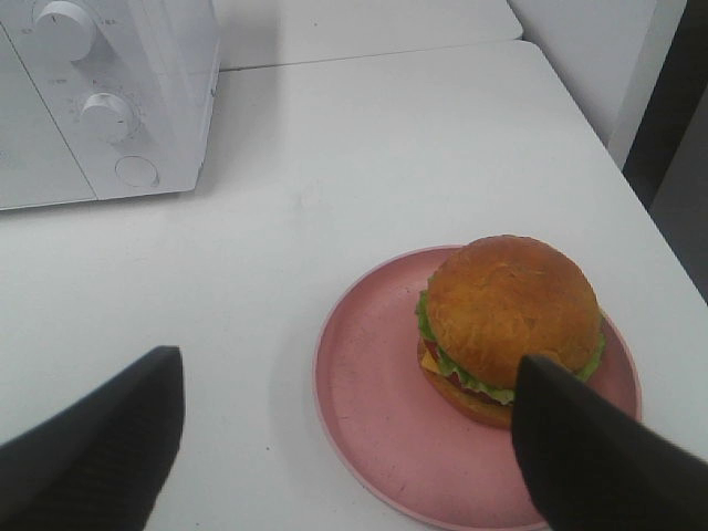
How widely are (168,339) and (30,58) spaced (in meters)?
0.234

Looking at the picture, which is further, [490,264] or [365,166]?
[365,166]

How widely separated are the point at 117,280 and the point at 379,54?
408 millimetres

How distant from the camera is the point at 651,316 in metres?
0.398

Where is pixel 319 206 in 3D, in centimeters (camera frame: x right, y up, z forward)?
(-3.3, 3.7, 51.8)

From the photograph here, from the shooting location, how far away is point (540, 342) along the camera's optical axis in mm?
300

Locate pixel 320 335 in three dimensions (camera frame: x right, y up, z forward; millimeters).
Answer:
(-24, -64, 394)

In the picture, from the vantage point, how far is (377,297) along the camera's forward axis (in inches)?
17.06

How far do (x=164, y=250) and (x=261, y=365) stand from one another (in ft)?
0.540

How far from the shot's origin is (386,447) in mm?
356

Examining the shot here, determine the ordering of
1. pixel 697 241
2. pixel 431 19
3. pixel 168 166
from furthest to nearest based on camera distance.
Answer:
pixel 697 241
pixel 431 19
pixel 168 166

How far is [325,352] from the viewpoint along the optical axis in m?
0.397

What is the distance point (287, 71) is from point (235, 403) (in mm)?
439

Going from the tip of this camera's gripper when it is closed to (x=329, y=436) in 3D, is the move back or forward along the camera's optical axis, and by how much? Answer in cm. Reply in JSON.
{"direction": "forward", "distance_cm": 23.1}

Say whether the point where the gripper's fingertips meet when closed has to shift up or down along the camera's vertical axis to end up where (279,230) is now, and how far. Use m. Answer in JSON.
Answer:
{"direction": "up", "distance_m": 0.045}

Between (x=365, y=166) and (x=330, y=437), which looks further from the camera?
(x=365, y=166)

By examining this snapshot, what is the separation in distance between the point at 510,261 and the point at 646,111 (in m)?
0.385

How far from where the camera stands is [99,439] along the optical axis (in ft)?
0.278

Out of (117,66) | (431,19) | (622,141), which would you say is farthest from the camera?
(431,19)

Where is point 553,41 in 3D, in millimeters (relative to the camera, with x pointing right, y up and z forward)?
(246, 253, 689)

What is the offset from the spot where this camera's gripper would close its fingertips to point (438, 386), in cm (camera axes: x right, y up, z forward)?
(5.5, -6.0, 23.9)

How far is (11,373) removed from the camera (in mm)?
440

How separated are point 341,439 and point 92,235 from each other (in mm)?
328

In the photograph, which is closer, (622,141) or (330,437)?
(330,437)

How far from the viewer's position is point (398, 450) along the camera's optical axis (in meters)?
0.354

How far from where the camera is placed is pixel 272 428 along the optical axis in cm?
37.8

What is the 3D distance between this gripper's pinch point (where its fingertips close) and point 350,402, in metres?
0.272
